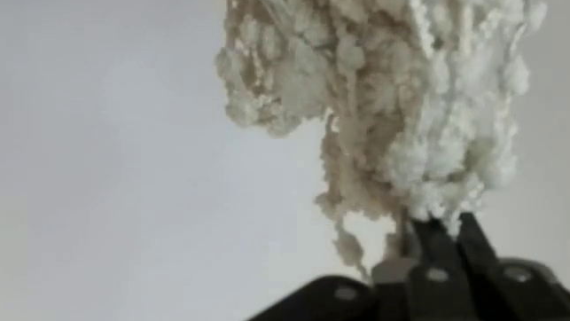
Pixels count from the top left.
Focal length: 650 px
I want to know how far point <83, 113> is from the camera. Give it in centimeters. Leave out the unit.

66.5

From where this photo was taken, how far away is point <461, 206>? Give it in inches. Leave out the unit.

6.1

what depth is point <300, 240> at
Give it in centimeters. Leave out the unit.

61.1

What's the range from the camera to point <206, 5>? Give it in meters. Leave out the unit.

0.629

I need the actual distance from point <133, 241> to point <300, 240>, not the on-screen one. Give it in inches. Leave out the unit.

6.7

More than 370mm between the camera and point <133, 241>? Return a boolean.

True

